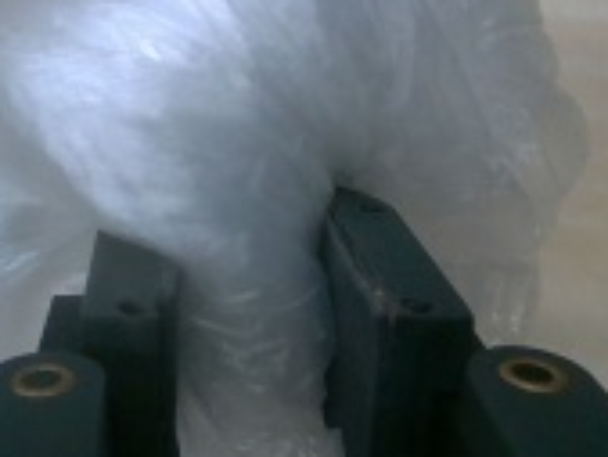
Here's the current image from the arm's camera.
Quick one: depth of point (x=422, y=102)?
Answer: Maybe 4.0 in.
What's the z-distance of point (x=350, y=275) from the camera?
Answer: Estimated at 3.3 in.
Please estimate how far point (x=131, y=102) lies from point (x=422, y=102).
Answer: Best guess: 1.5 in.
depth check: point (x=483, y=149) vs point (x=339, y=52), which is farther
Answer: Point (x=483, y=149) sits farther back.
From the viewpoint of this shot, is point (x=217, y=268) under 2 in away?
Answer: no
